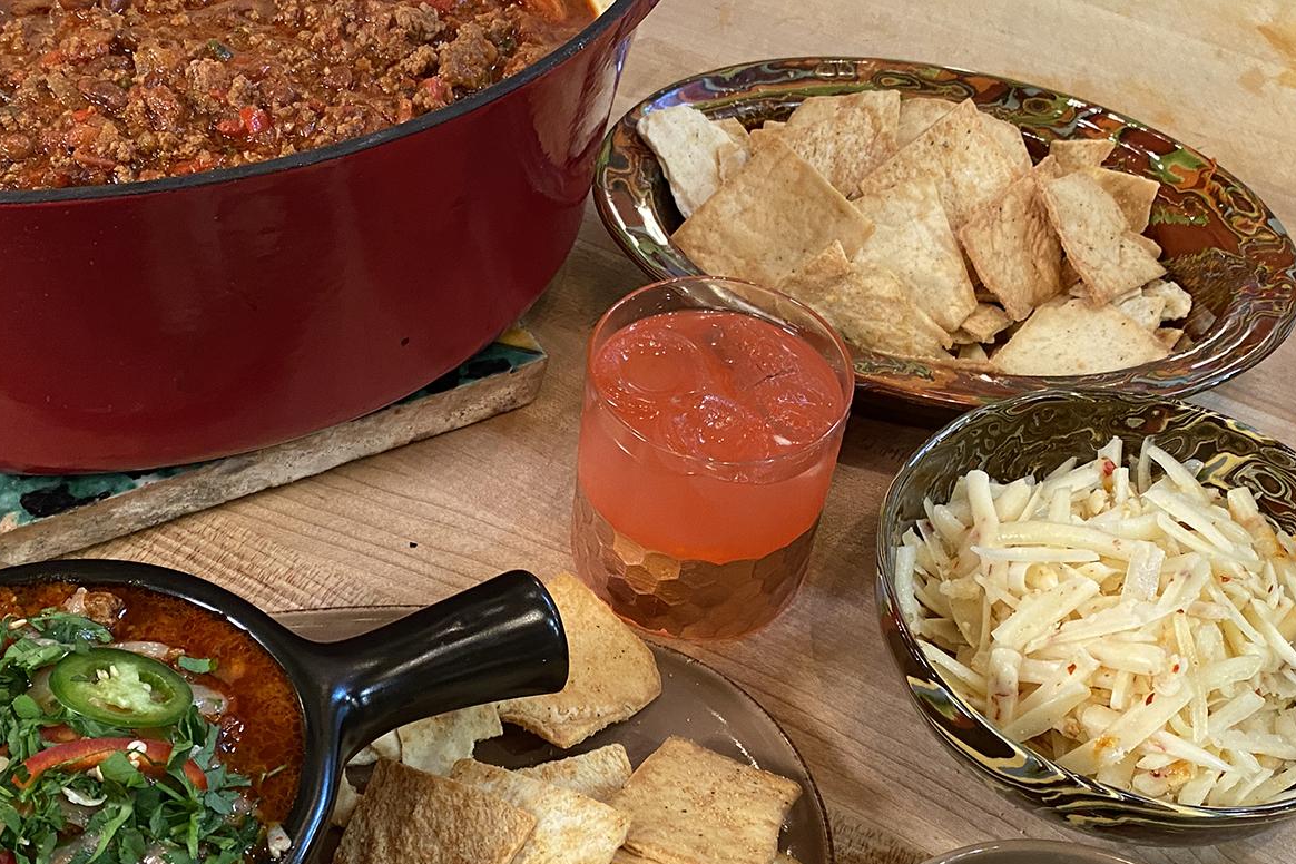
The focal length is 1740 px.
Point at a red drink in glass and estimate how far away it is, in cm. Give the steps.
Position in the image: (705, 454)
Opposite edges: (675, 630), (735, 284)
Apparent size = √((735 − 675)² + (630 − 284)²) = 351 px
Real size ≈ 10.6 cm
Distance from the camera = focal length × real size / apparent size = 1740 × 10.6 / 351 = 52.5 cm
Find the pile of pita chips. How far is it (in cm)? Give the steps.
Position in the image: (929, 232)
Opposite edges: (638, 129), (1186, 301)
Apparent size = √((1186 − 638)² + (301 − 129)²) = 574 px
Real size ≈ 20.7 cm
Distance from the camera = focal length × real size / apparent size = 1740 × 20.7 / 574 = 62.7 cm
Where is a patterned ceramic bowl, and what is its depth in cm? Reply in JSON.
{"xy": [1184, 219], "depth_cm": 65.6}
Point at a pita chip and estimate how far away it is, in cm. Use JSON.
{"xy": [412, 861], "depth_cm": 44.4}
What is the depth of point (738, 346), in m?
0.541
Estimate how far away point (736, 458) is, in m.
0.500
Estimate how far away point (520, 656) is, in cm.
44.5
